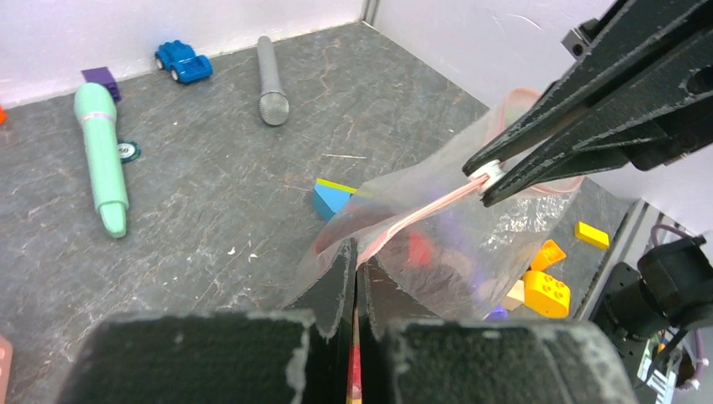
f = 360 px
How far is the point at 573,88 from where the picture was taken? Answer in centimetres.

13.4 cm

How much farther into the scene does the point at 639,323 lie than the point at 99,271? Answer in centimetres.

8.4 cm

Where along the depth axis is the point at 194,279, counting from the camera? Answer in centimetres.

39.2 cm

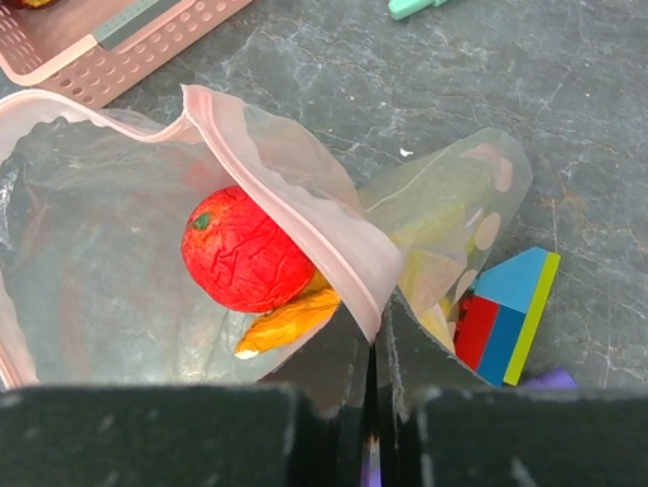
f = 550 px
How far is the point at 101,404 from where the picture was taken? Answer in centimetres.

3.6 cm

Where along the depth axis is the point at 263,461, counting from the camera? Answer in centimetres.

3.3 cm

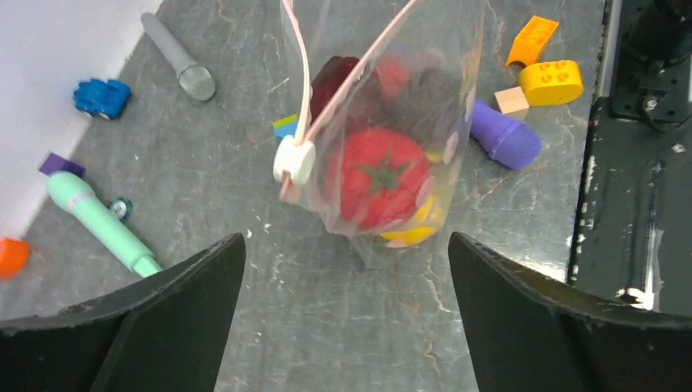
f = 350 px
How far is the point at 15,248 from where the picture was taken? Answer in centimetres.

48.3 cm

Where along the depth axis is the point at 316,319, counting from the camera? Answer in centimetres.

38.3 cm

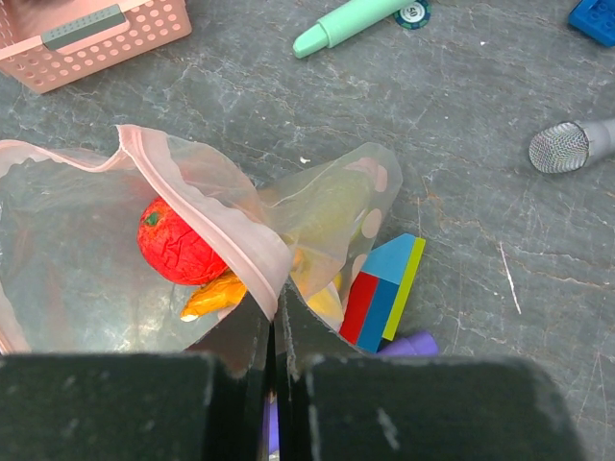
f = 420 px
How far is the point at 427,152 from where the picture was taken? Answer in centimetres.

43.5 cm

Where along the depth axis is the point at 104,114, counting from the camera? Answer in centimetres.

44.5 cm

